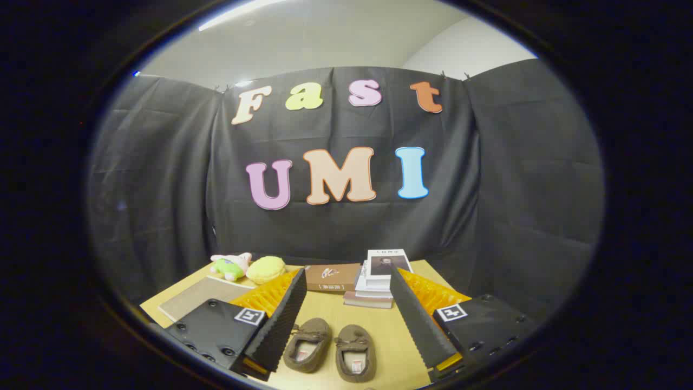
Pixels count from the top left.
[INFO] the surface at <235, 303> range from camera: 2.8 inches
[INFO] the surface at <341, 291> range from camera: 24.4 inches
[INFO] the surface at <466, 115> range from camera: 29.1 inches
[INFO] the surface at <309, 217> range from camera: 37.2 inches
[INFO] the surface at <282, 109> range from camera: 33.4 inches
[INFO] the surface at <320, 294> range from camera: 23.2 inches
